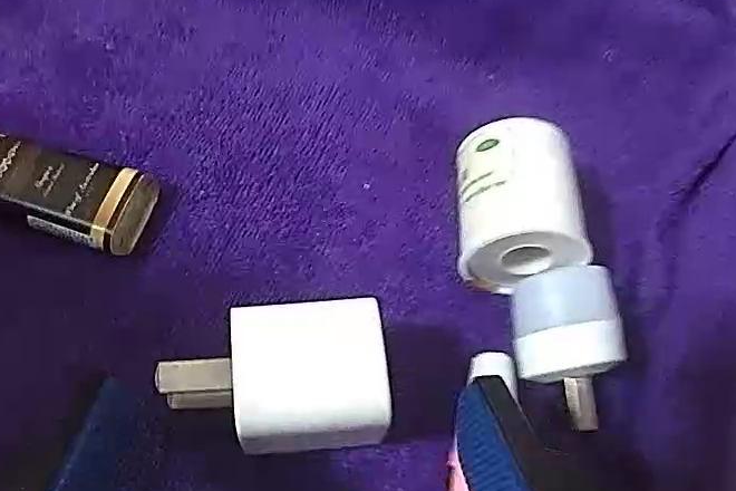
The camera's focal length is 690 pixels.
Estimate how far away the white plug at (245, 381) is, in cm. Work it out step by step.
Physical size ≈ 4.4 cm
Opposite edges: (157, 388), (387, 370)
Size in the image = √((387 - 157)² + (388 - 370)²) = 231 px
Distance from the camera = focal length × physical size / size in the image = 690 × 4.4 / 231 = 13.1 cm
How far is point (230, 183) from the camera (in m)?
0.176
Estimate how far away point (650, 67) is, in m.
0.163
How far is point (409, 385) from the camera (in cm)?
14.7
